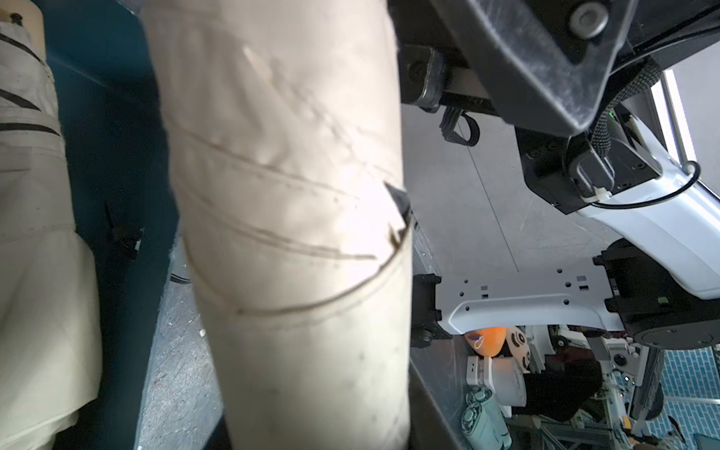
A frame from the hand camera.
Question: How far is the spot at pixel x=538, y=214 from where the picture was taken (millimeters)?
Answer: 748

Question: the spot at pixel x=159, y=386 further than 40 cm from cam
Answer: no

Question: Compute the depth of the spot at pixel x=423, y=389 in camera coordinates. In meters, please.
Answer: 0.084

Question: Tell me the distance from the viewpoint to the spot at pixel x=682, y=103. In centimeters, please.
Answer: 54.8

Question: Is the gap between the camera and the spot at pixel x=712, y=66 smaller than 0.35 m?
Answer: no

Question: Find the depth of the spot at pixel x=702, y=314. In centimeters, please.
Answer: 32.9

